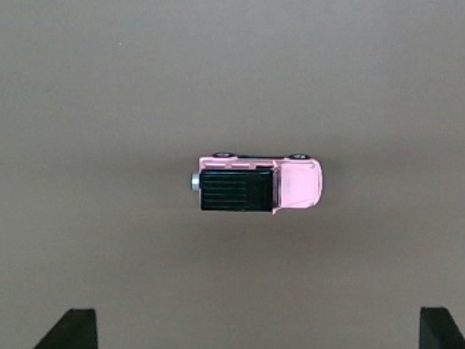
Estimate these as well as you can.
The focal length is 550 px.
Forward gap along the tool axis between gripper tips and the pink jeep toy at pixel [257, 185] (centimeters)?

37.2

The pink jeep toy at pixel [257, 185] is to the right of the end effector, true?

no

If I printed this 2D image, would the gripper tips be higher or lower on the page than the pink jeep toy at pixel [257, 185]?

lower

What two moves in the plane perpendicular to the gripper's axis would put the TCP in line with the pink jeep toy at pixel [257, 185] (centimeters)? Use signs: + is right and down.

[-2.6, 4.3]

